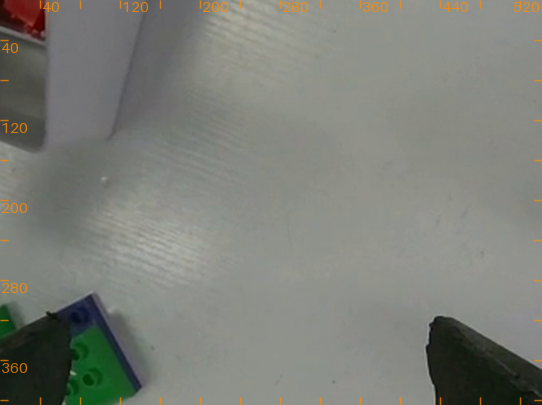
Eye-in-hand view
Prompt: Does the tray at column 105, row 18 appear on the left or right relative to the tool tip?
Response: left

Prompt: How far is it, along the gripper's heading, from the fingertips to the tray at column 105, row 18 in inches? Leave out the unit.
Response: 7.0

